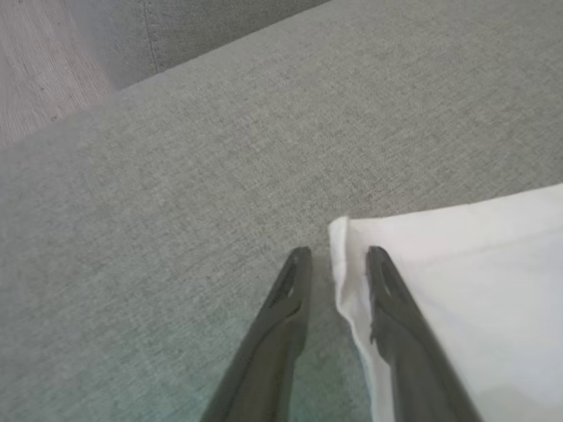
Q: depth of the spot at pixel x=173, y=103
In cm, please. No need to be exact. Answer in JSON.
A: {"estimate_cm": 15}
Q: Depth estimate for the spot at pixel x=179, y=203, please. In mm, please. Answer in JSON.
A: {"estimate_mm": 120}
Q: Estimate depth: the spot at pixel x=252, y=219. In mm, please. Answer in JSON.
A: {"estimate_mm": 114}
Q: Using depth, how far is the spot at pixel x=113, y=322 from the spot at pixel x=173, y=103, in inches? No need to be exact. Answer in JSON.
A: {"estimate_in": 3}
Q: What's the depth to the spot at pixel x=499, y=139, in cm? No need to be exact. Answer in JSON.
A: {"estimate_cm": 12}
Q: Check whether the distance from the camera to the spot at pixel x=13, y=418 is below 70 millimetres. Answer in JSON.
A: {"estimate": false}
